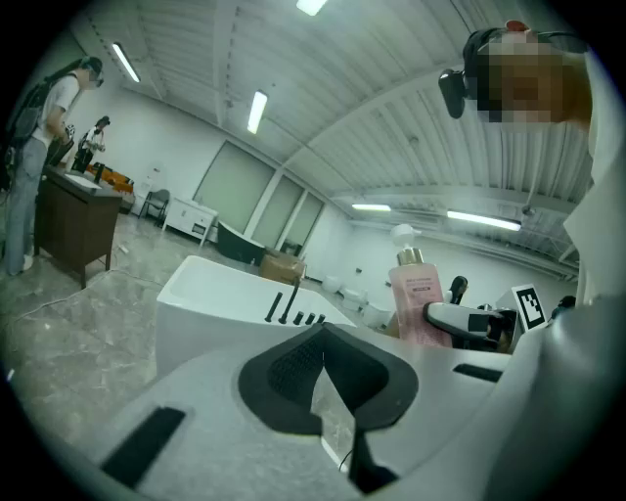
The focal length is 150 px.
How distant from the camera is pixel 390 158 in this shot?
2.105m

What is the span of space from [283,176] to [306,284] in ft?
11.054

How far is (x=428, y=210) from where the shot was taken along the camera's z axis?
2843mm

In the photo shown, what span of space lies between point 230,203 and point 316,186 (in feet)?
8.420

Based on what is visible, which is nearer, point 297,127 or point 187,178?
point 297,127

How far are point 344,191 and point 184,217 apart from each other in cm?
419.9

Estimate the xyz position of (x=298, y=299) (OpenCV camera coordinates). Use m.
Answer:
(-0.216, 0.587, 1.726)

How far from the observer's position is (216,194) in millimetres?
3375

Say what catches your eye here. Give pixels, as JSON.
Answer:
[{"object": "bottle", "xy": [418, 304]}]

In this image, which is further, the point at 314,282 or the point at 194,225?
the point at 314,282

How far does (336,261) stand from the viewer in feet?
18.597

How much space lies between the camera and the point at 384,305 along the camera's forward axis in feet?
12.456

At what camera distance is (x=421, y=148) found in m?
1.581

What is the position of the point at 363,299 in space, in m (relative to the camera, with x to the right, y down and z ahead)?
(1.343, 1.406, 4.053)

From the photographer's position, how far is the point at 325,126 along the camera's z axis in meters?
2.062

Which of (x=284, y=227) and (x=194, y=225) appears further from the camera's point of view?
(x=284, y=227)

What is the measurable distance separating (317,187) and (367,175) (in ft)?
6.014

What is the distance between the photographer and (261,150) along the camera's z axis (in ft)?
10.931
